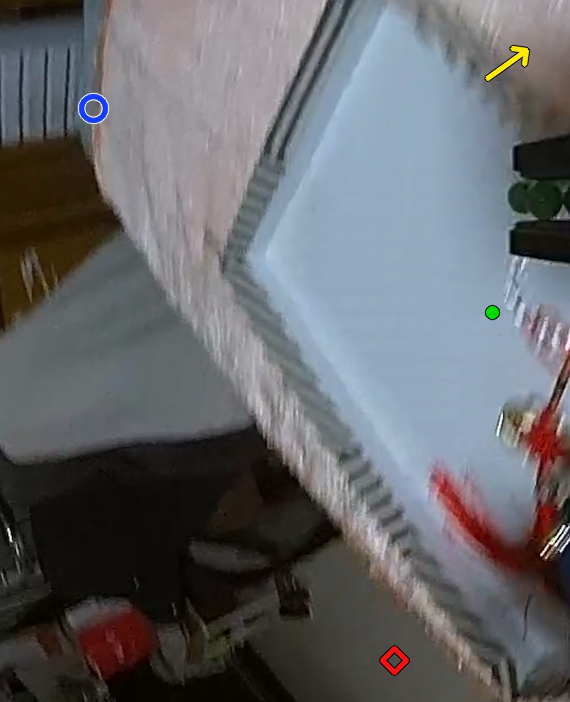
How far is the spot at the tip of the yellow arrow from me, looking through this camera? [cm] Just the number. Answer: 23
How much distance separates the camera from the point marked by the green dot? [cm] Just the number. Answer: 29
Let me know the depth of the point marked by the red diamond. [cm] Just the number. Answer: 216
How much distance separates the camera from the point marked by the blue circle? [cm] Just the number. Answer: 65
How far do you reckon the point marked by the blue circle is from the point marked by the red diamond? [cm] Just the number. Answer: 214
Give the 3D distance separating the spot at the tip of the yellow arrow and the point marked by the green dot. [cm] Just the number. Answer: 12
